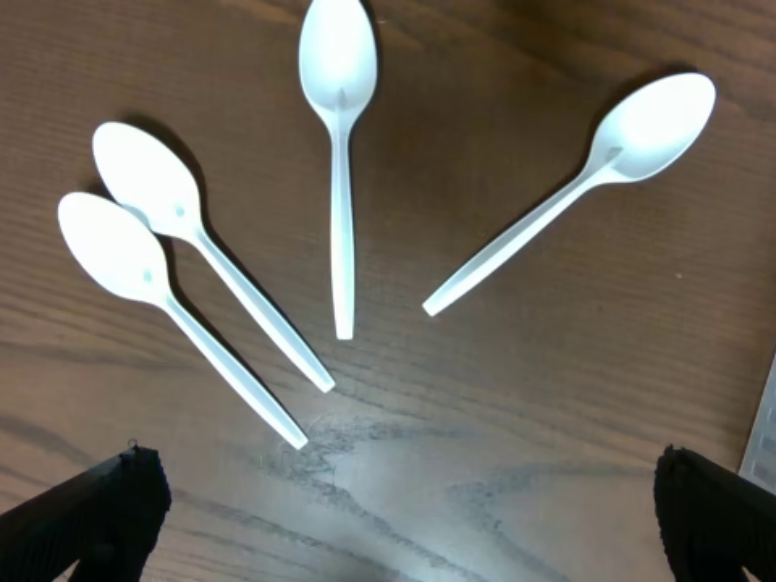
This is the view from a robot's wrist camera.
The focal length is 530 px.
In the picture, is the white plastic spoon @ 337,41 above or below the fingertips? above
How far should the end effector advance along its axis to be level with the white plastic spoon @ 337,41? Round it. 8 in
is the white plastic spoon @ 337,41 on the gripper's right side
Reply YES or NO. NO
